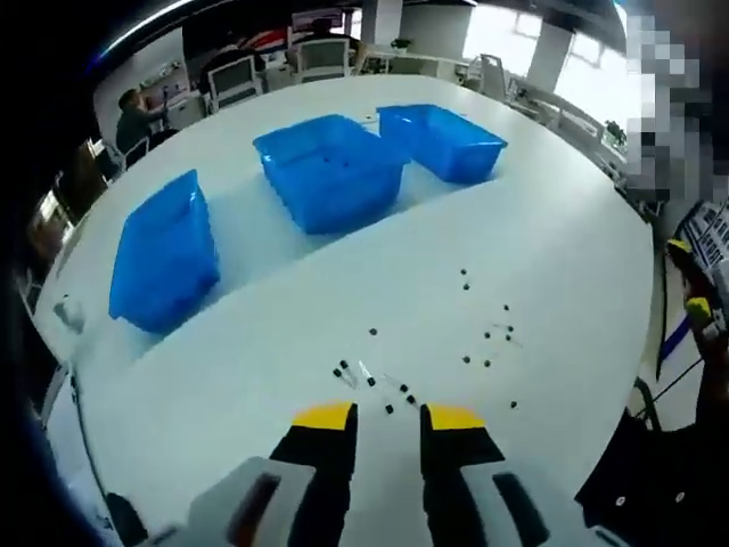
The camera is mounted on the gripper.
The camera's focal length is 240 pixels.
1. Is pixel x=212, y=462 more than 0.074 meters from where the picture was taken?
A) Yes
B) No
A
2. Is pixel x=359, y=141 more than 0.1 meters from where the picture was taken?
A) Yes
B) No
A
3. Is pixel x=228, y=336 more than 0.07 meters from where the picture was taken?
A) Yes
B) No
A
